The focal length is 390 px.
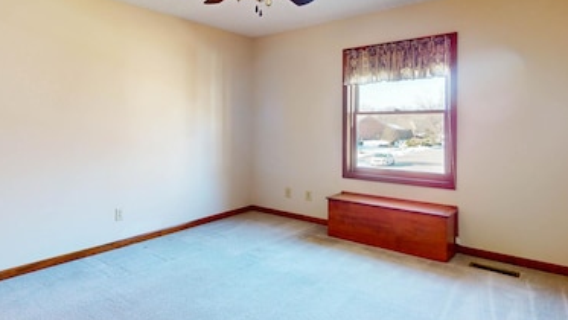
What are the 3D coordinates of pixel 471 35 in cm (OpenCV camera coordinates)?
(178, -122, 398)

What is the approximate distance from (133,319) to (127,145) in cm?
197

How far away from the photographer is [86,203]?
3.70m

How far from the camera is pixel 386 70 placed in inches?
176

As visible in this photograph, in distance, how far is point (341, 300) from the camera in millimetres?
3066

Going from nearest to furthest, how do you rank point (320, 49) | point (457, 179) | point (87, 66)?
point (87, 66) → point (457, 179) → point (320, 49)

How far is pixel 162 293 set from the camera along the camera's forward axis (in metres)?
3.02

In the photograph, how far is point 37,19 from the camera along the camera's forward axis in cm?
313

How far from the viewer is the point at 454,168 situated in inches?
166

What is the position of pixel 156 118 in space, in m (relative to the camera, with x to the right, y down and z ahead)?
(-1.48, -0.48, 4.33)

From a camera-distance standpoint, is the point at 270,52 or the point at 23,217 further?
the point at 270,52

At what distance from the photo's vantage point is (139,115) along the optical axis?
4129 millimetres

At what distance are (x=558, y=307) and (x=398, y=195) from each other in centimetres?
172

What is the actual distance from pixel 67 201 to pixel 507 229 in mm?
4105

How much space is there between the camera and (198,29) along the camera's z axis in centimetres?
474

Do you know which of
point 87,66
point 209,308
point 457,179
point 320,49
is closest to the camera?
point 209,308

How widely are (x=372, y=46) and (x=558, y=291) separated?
2774mm

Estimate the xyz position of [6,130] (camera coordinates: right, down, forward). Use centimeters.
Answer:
(-234, -24, 304)

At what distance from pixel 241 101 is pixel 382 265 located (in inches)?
113

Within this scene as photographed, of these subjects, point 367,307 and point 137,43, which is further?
point 137,43

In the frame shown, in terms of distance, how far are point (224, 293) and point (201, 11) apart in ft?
9.70

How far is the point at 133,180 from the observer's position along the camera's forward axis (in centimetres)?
414

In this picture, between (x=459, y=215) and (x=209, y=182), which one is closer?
(x=459, y=215)
